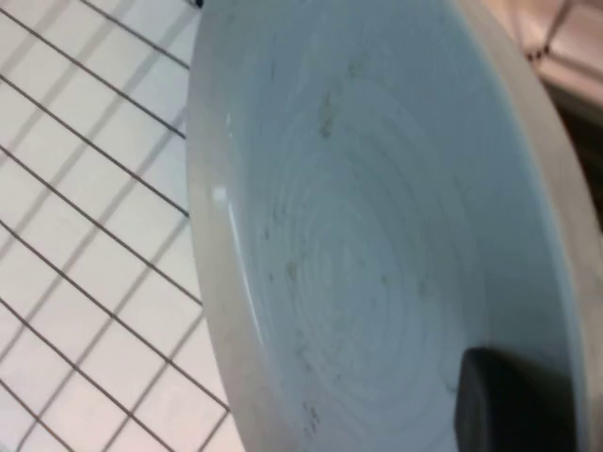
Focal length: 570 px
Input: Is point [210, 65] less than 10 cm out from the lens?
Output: no
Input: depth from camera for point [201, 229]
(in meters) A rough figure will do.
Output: Roughly 0.25 m from the viewpoint.
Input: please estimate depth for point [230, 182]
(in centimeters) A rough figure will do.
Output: About 24 cm from the camera.
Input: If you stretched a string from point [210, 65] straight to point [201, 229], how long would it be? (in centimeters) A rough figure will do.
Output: My estimate is 7 cm.
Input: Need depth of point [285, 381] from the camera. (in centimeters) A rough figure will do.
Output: Somewhere near 24 cm.
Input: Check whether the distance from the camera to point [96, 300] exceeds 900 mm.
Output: no
